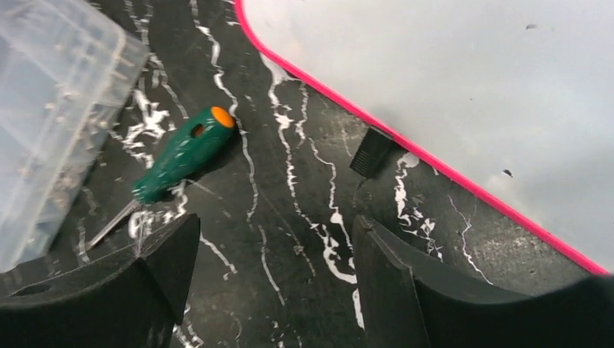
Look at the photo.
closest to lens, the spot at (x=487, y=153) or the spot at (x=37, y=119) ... The spot at (x=487, y=153)
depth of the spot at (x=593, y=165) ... 5.5 inches
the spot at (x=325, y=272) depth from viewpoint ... 9.3 inches
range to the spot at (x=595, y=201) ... 5.9 inches
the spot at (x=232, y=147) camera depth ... 9.8 inches
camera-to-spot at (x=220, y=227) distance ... 10.0 inches
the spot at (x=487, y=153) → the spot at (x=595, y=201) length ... 1.7 inches
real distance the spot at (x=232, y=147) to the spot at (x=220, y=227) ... 2.2 inches
